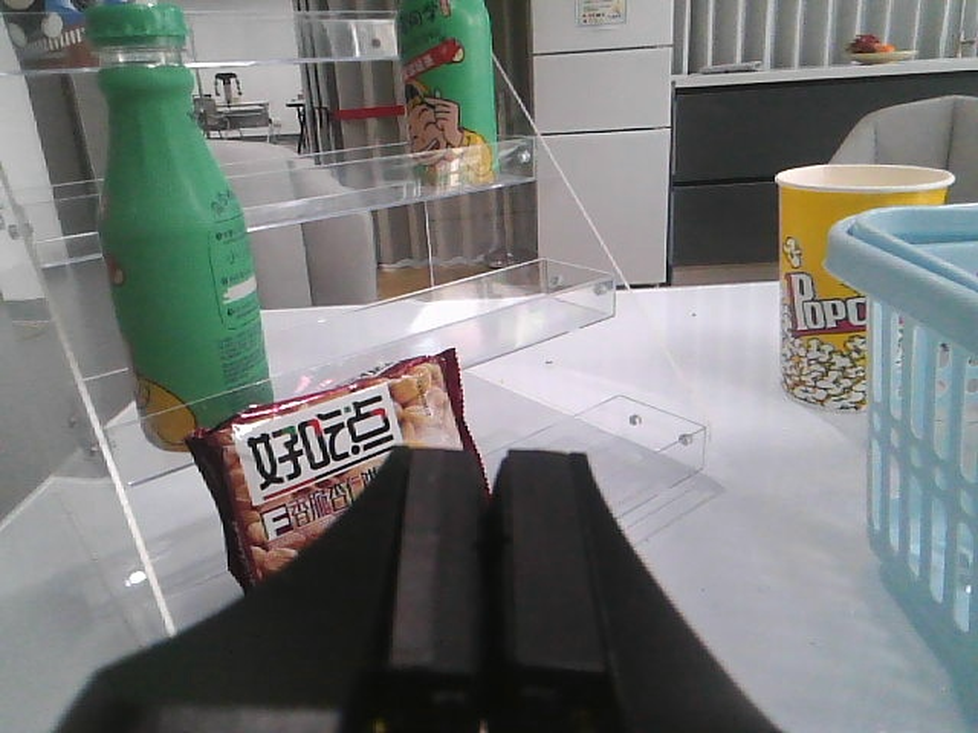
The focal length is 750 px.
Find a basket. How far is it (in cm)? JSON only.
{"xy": [908, 255], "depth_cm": 31.1}
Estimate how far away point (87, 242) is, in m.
0.374
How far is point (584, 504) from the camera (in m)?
0.098
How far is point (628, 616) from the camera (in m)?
0.077
